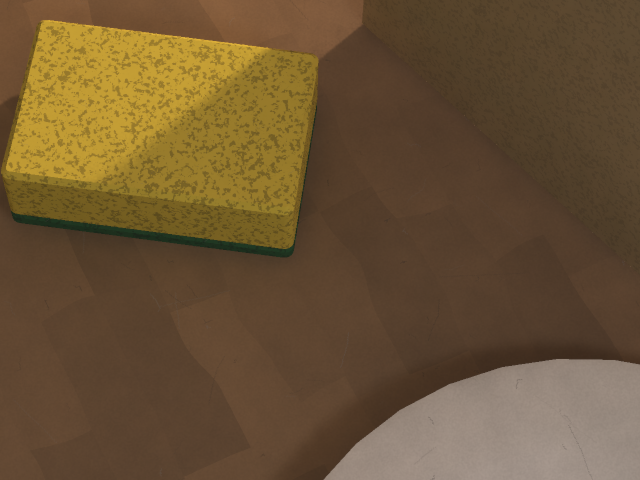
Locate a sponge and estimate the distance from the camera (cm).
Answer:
(162, 138), 69.3 cm

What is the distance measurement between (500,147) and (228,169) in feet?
0.363

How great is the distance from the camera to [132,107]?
699mm

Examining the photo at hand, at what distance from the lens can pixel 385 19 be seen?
2.431 feet

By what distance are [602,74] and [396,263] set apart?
11.5cm

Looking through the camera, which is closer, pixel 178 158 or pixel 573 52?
pixel 573 52

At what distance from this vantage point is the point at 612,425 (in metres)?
0.669

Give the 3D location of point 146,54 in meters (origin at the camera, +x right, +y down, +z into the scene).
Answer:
(-0.063, -0.068, 0.709)

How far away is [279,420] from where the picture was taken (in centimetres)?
68.2

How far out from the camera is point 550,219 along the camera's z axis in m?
0.721

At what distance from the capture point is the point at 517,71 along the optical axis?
68.5 cm

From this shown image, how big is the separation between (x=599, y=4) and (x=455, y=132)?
5.23 inches

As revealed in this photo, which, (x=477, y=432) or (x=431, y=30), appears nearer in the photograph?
(x=477, y=432)

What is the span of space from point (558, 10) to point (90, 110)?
17.4cm

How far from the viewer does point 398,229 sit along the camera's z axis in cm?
71.8

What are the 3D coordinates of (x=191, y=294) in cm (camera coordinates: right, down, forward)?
(-4.6, 2.0, 70.4)

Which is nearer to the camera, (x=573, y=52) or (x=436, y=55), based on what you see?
(x=573, y=52)

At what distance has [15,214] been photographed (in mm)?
712
